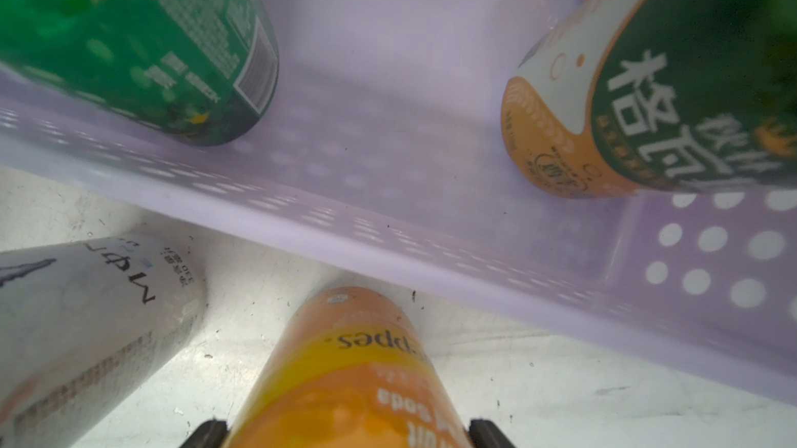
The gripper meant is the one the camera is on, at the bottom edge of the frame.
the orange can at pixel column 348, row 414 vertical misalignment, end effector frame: 31 mm up
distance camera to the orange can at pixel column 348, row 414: 66 mm
